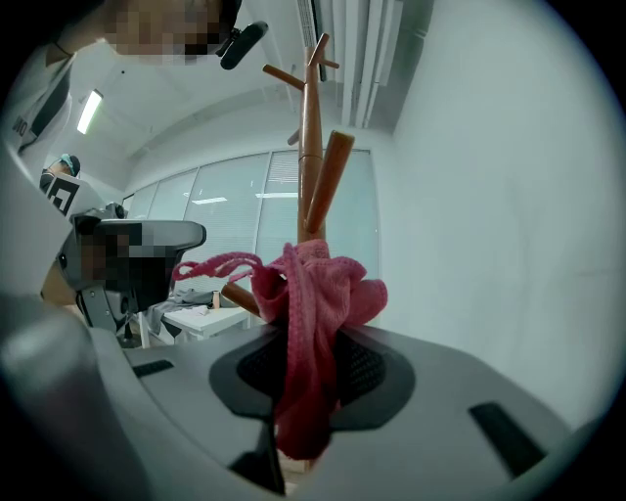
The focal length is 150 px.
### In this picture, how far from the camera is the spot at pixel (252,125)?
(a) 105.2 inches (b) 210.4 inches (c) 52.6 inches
c

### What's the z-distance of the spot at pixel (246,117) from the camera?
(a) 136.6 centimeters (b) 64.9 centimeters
a

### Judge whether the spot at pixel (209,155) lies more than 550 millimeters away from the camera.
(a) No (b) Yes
b

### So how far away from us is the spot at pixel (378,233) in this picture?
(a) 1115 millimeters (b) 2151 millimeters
a

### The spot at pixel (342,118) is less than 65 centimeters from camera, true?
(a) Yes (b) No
b

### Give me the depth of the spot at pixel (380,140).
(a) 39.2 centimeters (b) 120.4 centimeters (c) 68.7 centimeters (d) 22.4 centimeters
b

